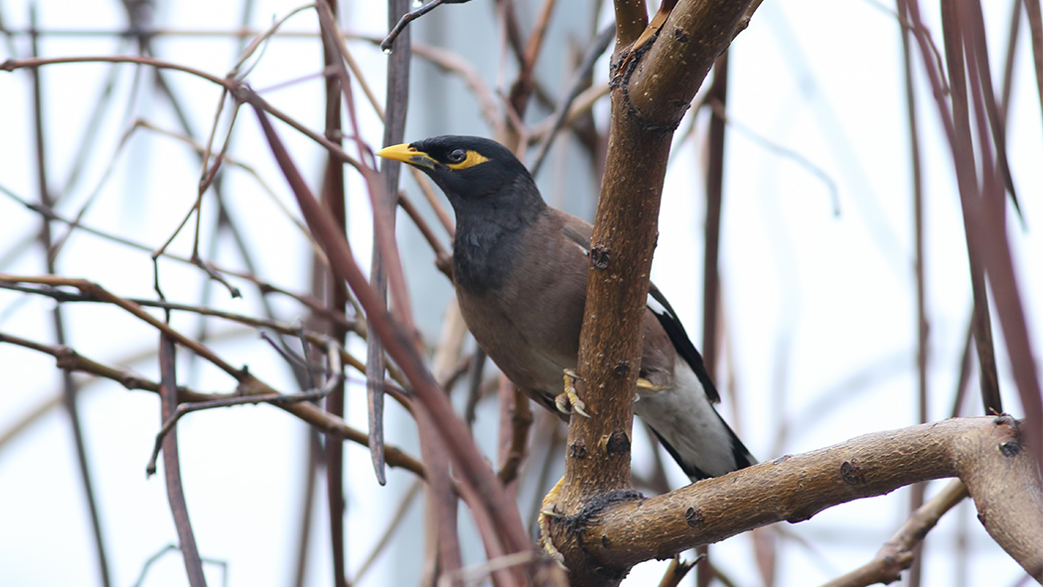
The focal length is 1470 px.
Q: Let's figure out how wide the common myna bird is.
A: Approximately 3.0 in
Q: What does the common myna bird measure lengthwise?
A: Approximately 8.5 in
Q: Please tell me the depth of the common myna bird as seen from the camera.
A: Approximately 26.2 in
